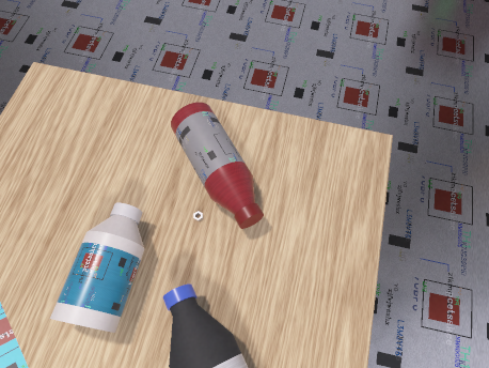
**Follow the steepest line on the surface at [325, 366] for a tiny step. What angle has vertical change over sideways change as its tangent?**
roughly 0 degrees

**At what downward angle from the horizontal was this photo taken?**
roughly 64 degrees

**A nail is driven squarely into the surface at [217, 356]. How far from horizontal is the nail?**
roughly 65 degrees

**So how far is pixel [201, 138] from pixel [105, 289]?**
roughly 18.3cm

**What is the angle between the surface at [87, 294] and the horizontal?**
roughly 11 degrees

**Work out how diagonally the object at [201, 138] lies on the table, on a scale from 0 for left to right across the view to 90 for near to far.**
roughly 62 degrees

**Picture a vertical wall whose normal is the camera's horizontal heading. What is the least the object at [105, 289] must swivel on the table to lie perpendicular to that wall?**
roughly 17 degrees

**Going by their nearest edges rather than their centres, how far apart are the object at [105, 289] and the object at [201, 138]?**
roughly 7.2cm

